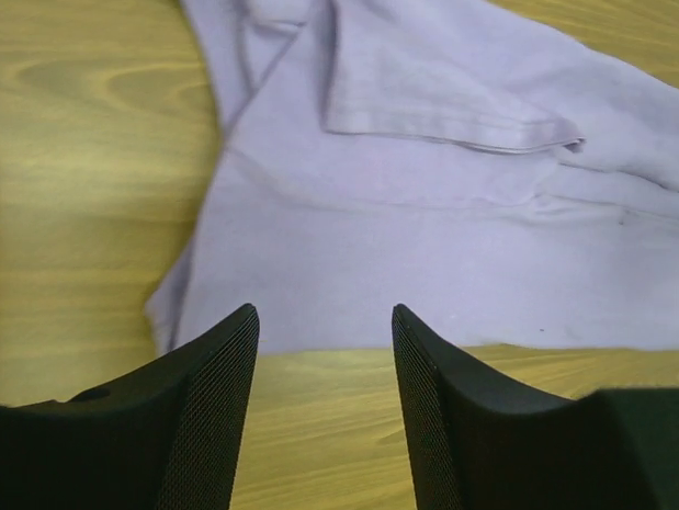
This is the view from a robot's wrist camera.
Input: Does point (x=587, y=202) appear deeper in the image than the shirt near (x=426, y=211)?
Output: yes
Input: how far is point (x=588, y=116) from the shirt near (x=426, y=211) in real life
Output: 0.177 m
Input: Would you say point (x=566, y=230) or point (x=79, y=226) is farther from the camera?
Output: point (x=566, y=230)
Input: Looking at this photo, is point (x=588, y=116) farther from the camera than point (x=414, y=344)?
Output: yes
Input: Which is nearer to us in this shot, point (x=509, y=208) or point (x=6, y=78)?
Output: point (x=6, y=78)
Input: Judging from the image, how far is point (x=509, y=208) from point (x=6, y=78)?
Output: 0.310 m
